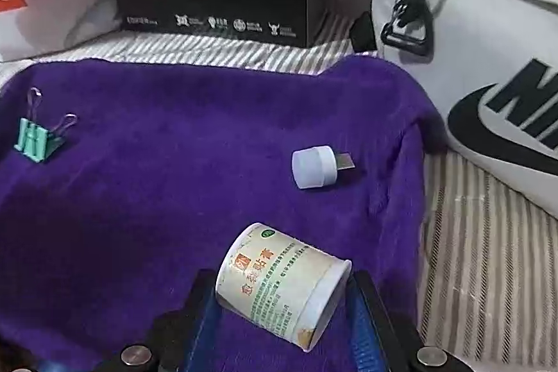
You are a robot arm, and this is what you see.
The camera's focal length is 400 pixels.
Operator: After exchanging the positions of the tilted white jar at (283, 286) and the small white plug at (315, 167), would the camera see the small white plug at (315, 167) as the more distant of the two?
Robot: no
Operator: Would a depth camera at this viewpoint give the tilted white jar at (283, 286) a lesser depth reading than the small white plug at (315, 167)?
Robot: yes
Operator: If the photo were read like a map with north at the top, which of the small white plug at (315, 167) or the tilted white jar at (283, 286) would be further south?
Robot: the tilted white jar
